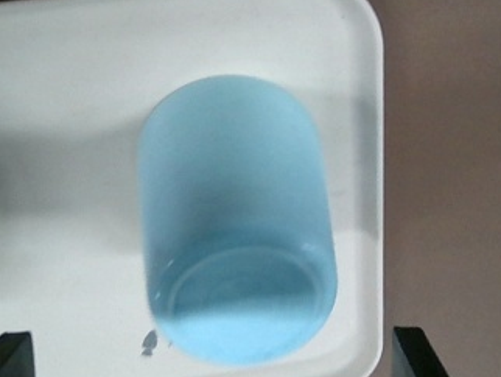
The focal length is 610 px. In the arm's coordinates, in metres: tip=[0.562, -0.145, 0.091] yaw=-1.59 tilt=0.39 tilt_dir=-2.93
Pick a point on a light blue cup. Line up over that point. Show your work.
Light blue cup: pixel (240, 257)
Where the gripper would land: (214, 317)
Offset right in the picture ≈ 0.009 m
Offset up in the picture ≈ 0.020 m
Picture right, in the arm's axes = (cos(yaw), sin(yaw)) = (cos(-1.59), sin(-1.59)) = (-0.019, -1.000)
Picture up, in the arm's axes = (-sin(yaw), cos(yaw)) = (1.000, -0.019)
Move = offset right * picture right + offset up * picture up = 0.009 * (-0.019, -1.000) + 0.020 * (1.000, -0.019) = (0.020, -0.009) m
Goal = tip + move = (0.562, -0.145) + (0.020, -0.009) = (0.582, -0.154) m
Distance to move = sqrt(0.020^2 + (-0.009)^2) = 0.022 m
Already lined up (within 0.02 m)? 0.022 >= 0.02, so no
